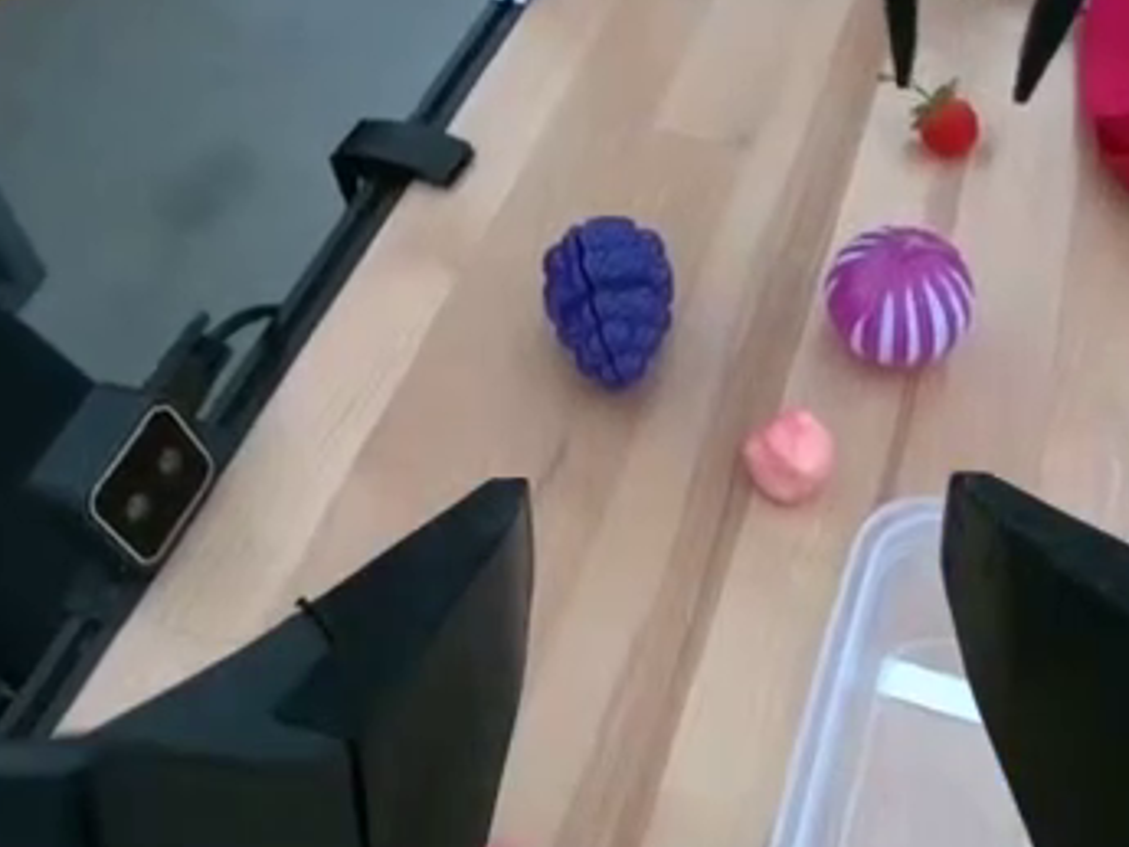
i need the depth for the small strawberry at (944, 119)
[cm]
Approx. 45.9 centimeters
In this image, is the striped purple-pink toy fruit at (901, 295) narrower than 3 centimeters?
No
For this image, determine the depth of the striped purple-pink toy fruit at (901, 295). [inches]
Approx. 14.6 inches
